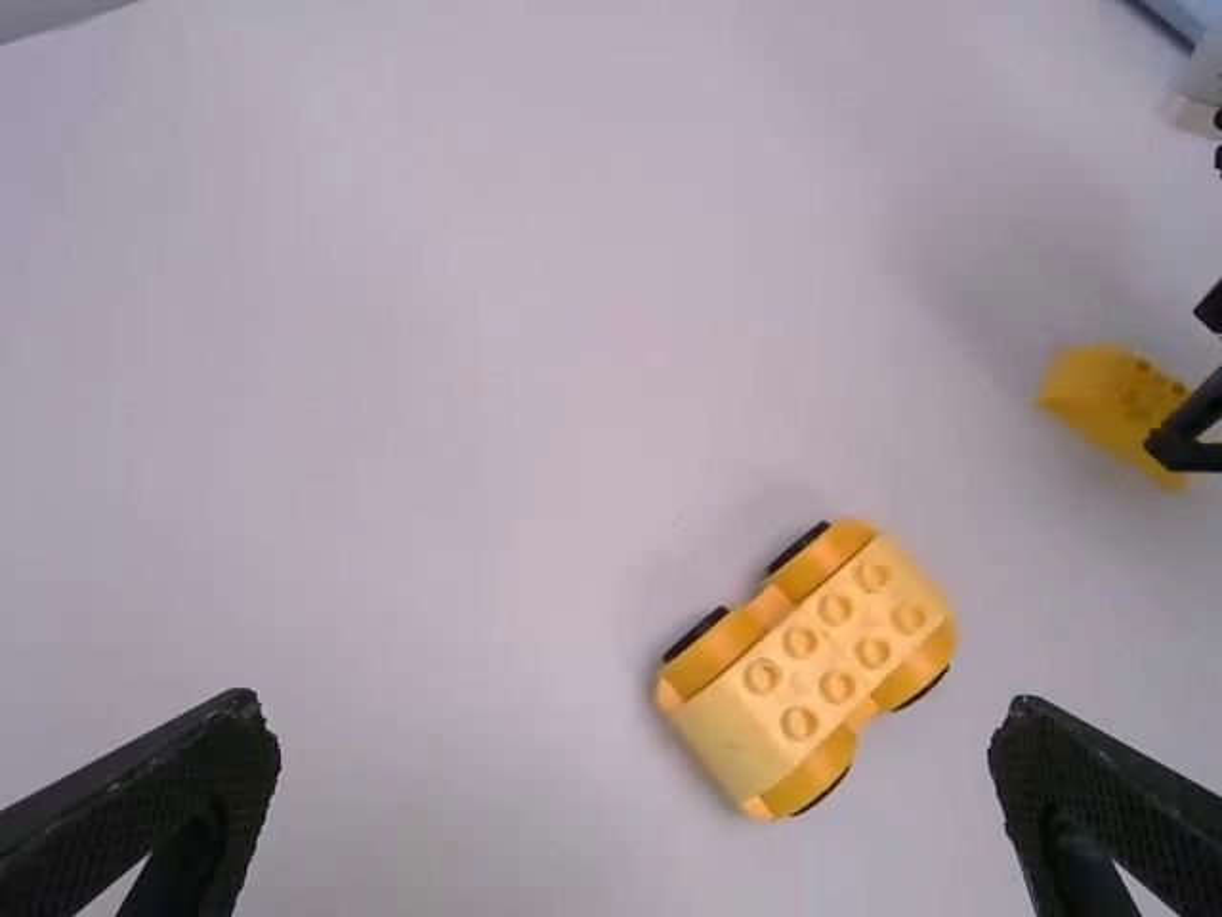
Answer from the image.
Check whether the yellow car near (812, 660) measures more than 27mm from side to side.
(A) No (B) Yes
B
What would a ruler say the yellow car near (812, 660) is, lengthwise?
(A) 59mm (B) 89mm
B
